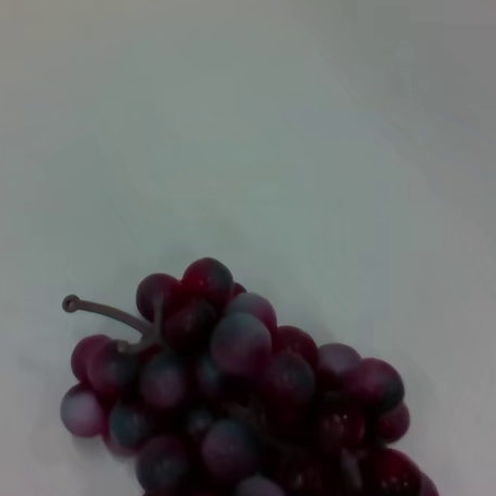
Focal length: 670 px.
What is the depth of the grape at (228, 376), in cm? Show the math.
Real size ~ 10.5 cm
Endpoints: (75, 376), (400, 376)
Apparent size = 400 - 75 = 325 px
Depth = focal length * real size / apparent size = 670 * 10.5 / 325 = 21.6 cm
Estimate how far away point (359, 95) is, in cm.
30.0
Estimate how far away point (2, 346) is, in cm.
25.7
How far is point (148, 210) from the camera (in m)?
0.280
